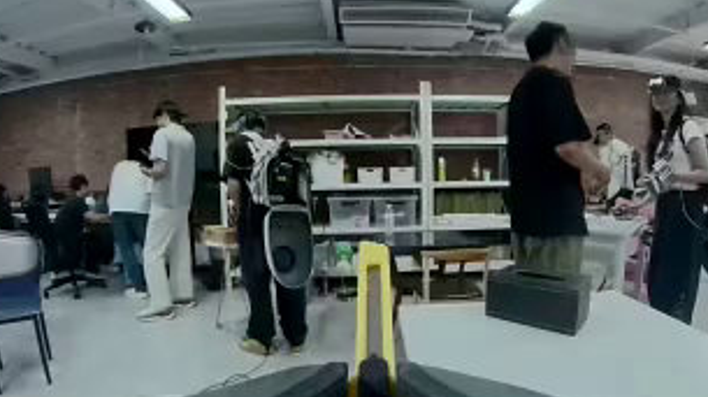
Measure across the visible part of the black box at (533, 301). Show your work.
Actual size ≈ 19.7 cm
Endpoints: (488, 296), (588, 307)
Size in the image = √((588 − 488)² + (307 − 296)²) = 101 px
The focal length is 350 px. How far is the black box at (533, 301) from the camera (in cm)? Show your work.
Distance from the camera = focal length × actual size / size in the image = 350 × 19.7 / 101 = 68.3 cm
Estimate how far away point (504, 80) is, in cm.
383.1
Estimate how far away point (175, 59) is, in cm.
350.3
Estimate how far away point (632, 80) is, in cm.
393.5
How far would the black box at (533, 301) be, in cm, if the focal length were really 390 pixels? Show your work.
Distance from the camera = focal length × actual size / size in the image = 390 × 19.7 / 101 = 76.1 cm
